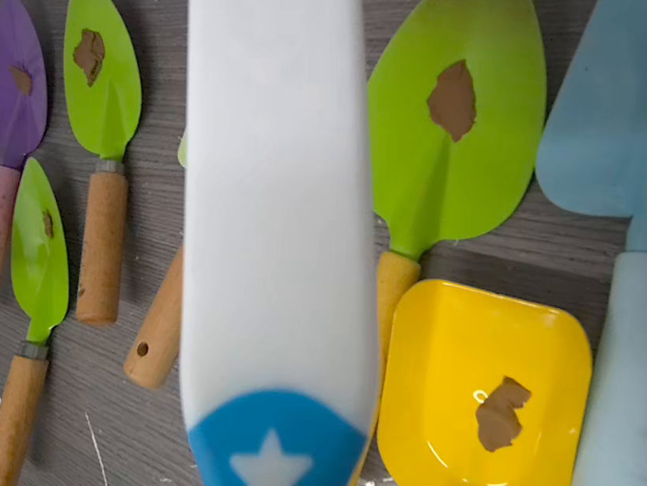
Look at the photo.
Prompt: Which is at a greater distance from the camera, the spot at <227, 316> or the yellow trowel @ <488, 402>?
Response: yellow trowel @ <488, 402>

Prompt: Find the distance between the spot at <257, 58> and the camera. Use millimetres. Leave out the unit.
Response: 83

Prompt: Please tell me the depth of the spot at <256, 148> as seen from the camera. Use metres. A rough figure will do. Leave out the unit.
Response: 0.08

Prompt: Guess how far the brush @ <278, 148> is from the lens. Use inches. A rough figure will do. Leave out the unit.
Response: 3

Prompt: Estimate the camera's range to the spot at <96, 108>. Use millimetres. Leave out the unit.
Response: 313

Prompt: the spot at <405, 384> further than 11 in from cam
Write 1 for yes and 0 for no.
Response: 0

